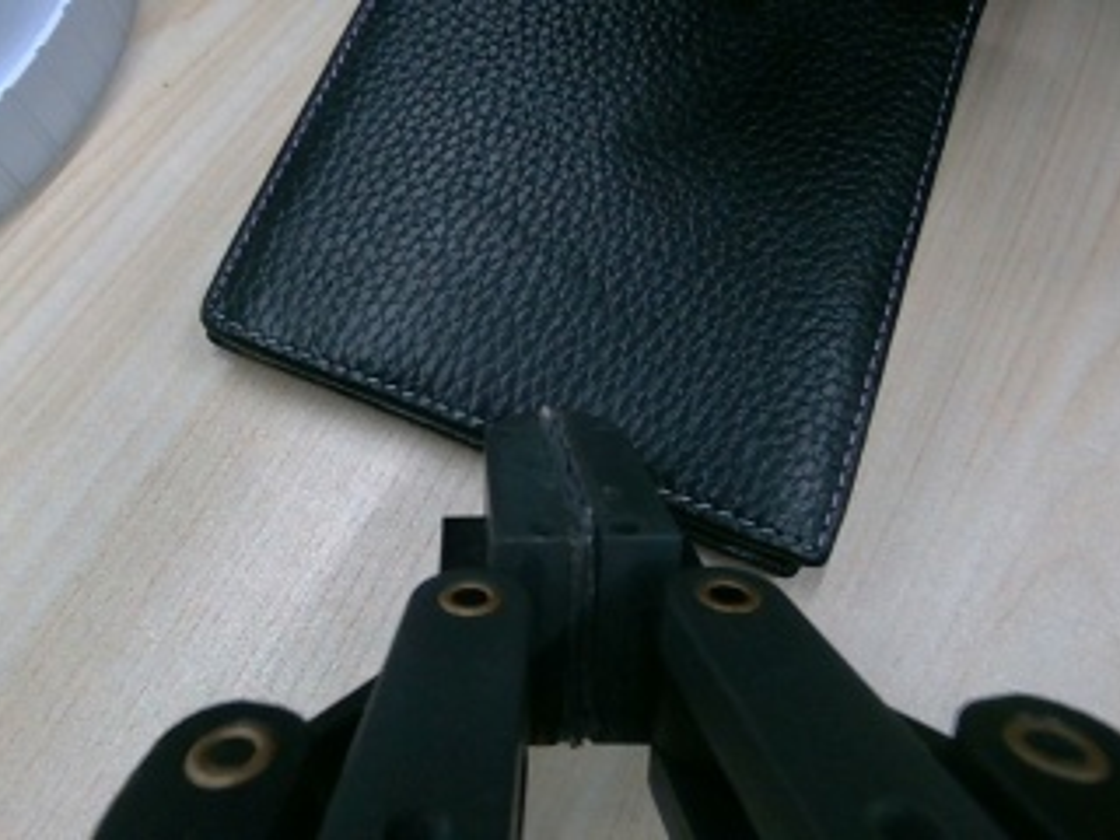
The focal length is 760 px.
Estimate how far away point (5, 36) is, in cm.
13.1
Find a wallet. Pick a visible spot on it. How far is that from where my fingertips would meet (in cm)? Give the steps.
Where the fingertips would meet: at (554, 470), depth ~ 11.4 cm
Wallet: at (586, 218), depth ~ 11.8 cm
Forward = object depth - fingertip depth = 11.8 - 11.4 = 0.4 cm
Right of the fingertips ~ 0.5 cm
Down from the fingertips ~ -3.9 cm
Distance = sqrt(forward**2 + right**2 + down**2) = sqrt(0.4**2 + 0.5**2 + (-3.9)**2) = 4.0 cm
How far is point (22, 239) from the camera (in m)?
0.13
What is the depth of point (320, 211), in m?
0.12
